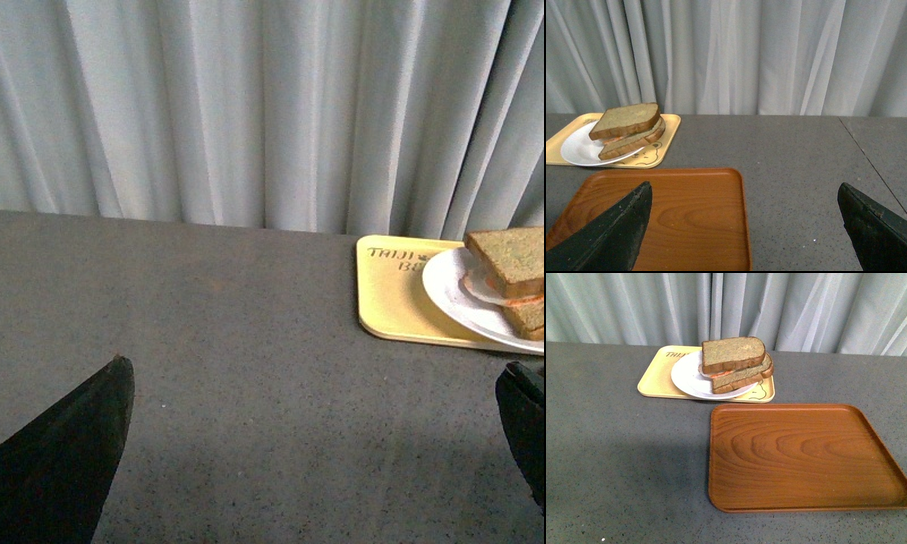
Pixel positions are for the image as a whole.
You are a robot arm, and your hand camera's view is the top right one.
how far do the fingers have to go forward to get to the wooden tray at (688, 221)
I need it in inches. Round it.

7

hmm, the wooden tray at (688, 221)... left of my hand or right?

left

